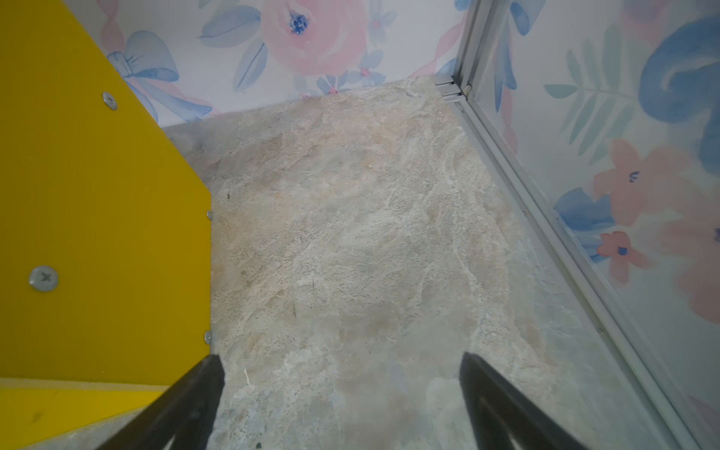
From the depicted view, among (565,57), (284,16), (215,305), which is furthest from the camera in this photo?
(284,16)

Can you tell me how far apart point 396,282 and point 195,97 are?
1.312ft

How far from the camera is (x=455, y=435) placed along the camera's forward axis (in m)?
0.176

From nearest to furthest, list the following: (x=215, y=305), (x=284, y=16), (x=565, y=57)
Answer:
(x=215, y=305), (x=565, y=57), (x=284, y=16)

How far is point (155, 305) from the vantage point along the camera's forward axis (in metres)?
0.168

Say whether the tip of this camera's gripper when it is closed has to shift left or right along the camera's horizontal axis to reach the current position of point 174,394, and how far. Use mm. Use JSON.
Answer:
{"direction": "left", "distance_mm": 47}

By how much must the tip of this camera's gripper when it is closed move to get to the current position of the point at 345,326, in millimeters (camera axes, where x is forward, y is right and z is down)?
(125, 5, 32)

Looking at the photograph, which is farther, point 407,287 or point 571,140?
point 571,140

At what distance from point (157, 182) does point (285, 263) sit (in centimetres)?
12.5

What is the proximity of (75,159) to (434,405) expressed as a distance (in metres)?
0.267

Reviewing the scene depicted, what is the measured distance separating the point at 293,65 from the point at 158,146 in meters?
0.244

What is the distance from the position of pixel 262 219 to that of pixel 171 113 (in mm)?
275

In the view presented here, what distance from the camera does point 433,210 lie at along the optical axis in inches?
10.59

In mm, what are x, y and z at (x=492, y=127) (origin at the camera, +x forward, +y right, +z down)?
(387, 234, -141)

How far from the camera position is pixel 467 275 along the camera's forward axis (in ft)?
0.758

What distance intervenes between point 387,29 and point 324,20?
9.1 cm

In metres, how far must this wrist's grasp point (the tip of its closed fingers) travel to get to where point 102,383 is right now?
0.114

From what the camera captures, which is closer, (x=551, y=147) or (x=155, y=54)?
(x=551, y=147)

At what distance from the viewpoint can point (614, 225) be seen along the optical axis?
243 mm

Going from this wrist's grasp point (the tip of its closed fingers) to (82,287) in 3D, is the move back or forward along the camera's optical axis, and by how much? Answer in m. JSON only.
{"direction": "forward", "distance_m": 0.024}

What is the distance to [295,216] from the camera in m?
0.283

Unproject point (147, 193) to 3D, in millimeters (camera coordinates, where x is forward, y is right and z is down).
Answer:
(187, -143, -22)

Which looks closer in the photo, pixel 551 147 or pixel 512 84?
pixel 551 147

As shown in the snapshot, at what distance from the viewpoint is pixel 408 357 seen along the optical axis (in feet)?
0.665

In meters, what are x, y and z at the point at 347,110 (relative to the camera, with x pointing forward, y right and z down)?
(0.368, 0.009, -0.156)

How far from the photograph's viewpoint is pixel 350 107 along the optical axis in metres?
0.371

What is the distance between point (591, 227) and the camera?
0.261 m
